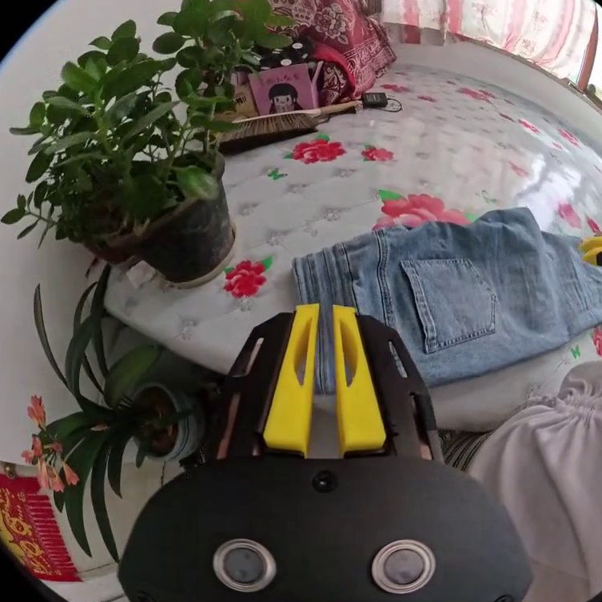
How far from the camera would you say pixel x=520, y=401 is? (Unit: m) No need to be exact. Leave out the unit.
Answer: 0.27
Looking at this photo, what's the depth of pixel x=248, y=477? (Unit: m) No need to be exact. Leave out the unit.
Answer: 0.05
Pixel x=289, y=269 from pixel x=440, y=193, distance? (Unit: m) No need to be exact. Leave out the unit.
Answer: 0.48
Please report the distance between the lens and pixel x=512, y=337. (Unit: m) No need to be exact. Leave out the unit.
Answer: 0.30
I'm trying to tell which is farther from the camera, pixel x=289, y=269 or pixel x=192, y=434.
Answer: pixel x=192, y=434
Give me the range from the camera to pixel x=440, y=193. (Unit: m) No need to be exact. Leave out the unit.
Answer: 0.51
How far into the scene is pixel x=473, y=161, counting from the camera? (Unit: m) No need to be exact. Leave out the unit.
Answer: 0.56
Between pixel x=248, y=477 and pixel x=520, y=401, how far is it? (Unit: m) No need to be exact. Leave out the unit.
Answer: 0.50
